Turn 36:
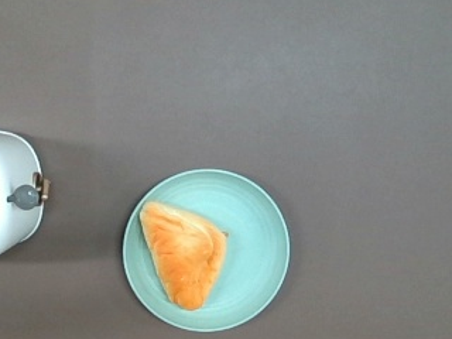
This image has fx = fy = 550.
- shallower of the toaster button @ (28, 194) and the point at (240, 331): the toaster button @ (28, 194)
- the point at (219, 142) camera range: 0.66 m
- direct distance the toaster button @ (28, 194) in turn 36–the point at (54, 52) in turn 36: 0.20 m
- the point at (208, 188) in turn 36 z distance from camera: 0.65 m
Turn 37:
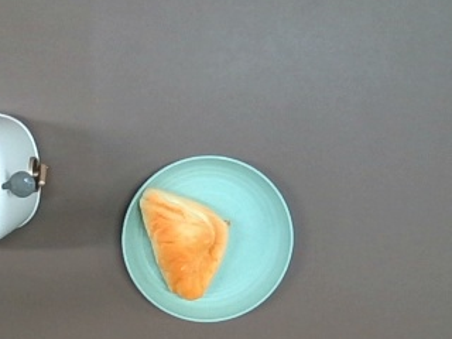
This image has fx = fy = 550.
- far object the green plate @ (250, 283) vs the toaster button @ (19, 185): the green plate
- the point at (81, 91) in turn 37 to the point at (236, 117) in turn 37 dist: 0.18 m
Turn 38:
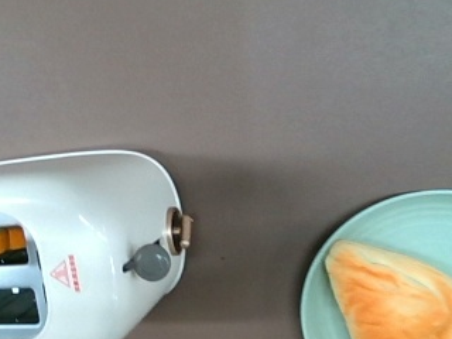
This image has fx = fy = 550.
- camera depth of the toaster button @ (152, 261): 0.33 m
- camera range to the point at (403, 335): 0.40 m
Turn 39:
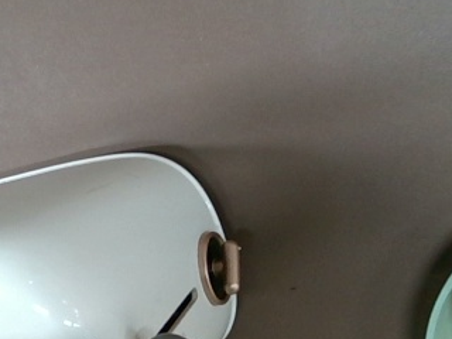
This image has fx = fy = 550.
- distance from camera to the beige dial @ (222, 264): 0.28 m
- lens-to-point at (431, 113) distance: 0.28 m
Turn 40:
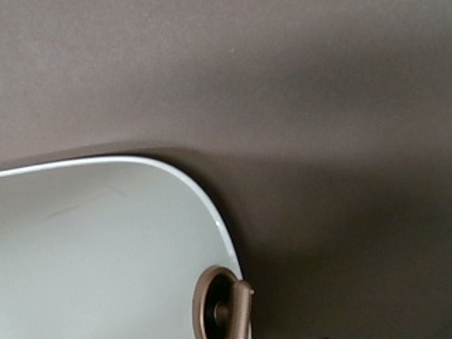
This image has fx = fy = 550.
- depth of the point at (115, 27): 0.26 m
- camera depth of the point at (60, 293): 0.16 m
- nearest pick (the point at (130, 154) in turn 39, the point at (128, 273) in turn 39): the point at (128, 273) in turn 39
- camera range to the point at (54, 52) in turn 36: 0.64 m
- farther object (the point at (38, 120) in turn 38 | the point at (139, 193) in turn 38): the point at (38, 120) in turn 38
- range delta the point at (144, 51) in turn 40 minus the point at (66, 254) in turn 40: 0.08 m
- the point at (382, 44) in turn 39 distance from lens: 0.28 m
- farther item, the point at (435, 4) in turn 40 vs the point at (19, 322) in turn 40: the point at (435, 4) in turn 40
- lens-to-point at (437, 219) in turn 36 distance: 0.69 m
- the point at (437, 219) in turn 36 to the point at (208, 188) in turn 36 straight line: 0.28 m
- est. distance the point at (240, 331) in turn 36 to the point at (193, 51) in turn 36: 0.35 m
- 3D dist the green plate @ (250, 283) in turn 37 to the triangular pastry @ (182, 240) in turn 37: 0.11 m
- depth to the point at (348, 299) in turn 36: 0.69 m
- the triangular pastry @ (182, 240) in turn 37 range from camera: 0.60 m
